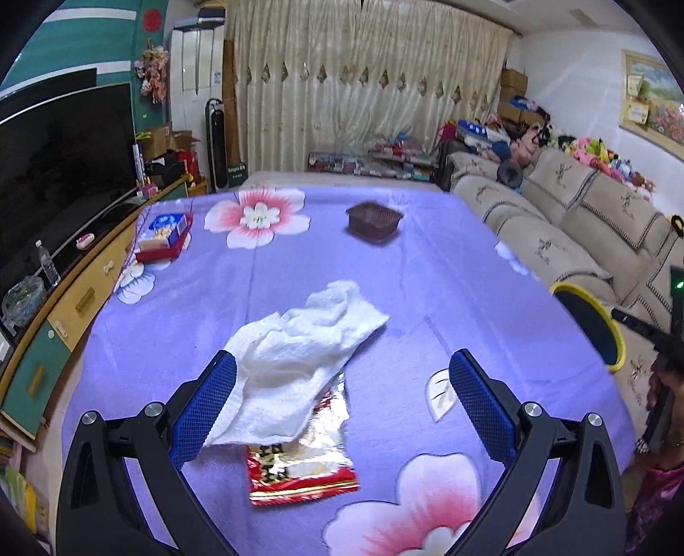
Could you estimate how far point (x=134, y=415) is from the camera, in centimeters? 13.7
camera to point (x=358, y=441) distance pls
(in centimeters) 15.6
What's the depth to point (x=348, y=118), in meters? 2.404
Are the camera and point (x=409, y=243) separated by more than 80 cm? no
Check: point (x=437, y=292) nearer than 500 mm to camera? yes
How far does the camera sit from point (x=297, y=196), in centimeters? 41.5
